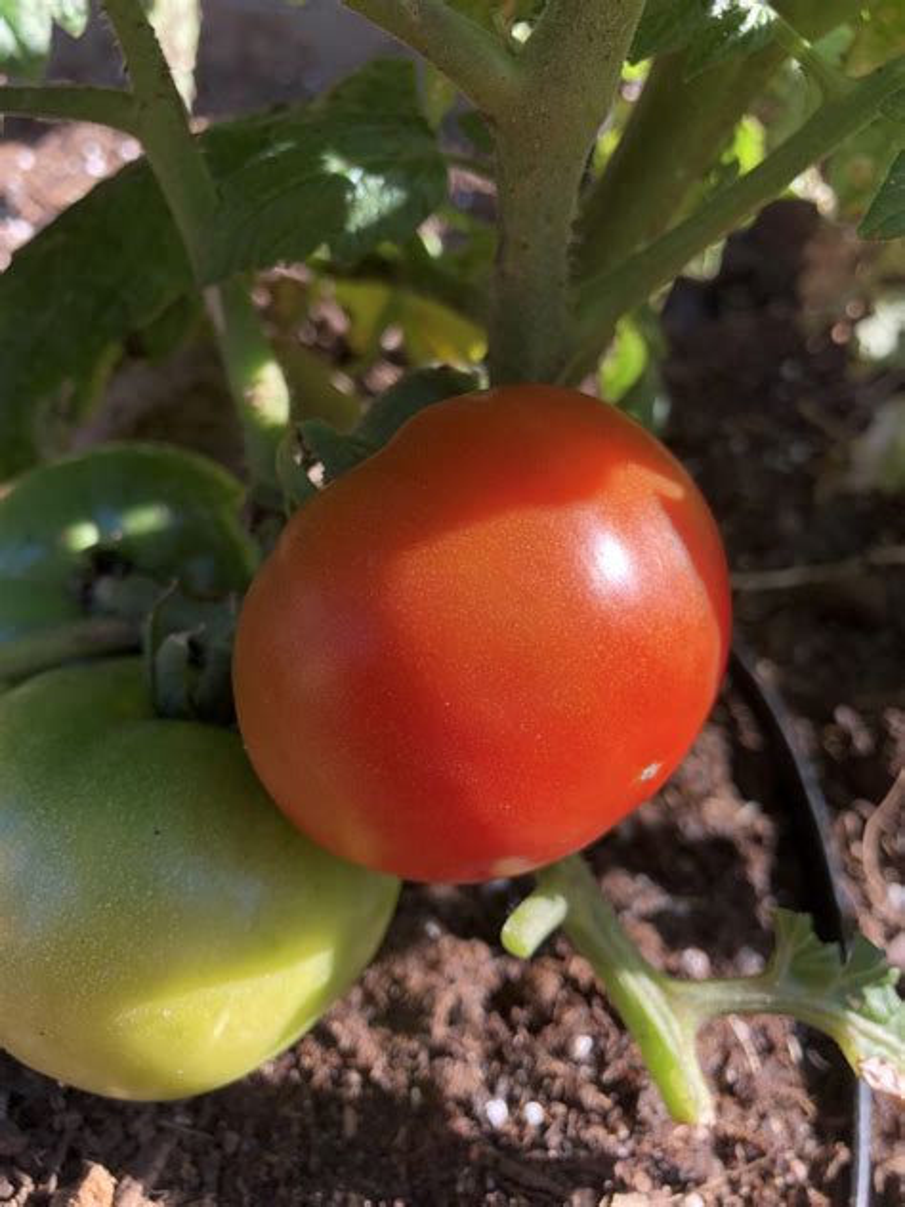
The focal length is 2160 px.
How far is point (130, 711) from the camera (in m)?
0.34
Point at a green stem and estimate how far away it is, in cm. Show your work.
Pixel: (634, 992)
Endpoints: (560, 862), (709, 1120)
Apparent size = √((709 − 560)² + (1120 − 862)²) = 298 px
True size ≈ 4.7 cm
Distance from the camera = focal length × true size / apparent size = 2160 × 4.7 / 298 = 34.1 cm
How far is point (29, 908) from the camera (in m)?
0.32
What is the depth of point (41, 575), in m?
0.36
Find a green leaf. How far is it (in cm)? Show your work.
Pixel: (331, 176)
Endpoints: (207, 260), (422, 117)
Apparent size = √((422 − 207)² + (260 − 117)²) = 258 px
True size ≈ 4.0 cm
Distance from the camera = focal length × true size / apparent size = 2160 × 4.0 / 258 = 33.5 cm
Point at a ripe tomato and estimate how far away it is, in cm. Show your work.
Pixel: (484, 638)
Endpoints: (293, 818), (671, 459)
Apparent size = √((671 − 293)² + (818 − 459)²) = 521 px
True size ≈ 7.3 cm
Distance from the camera = focal length × true size / apparent size = 2160 × 7.3 / 521 = 30.3 cm
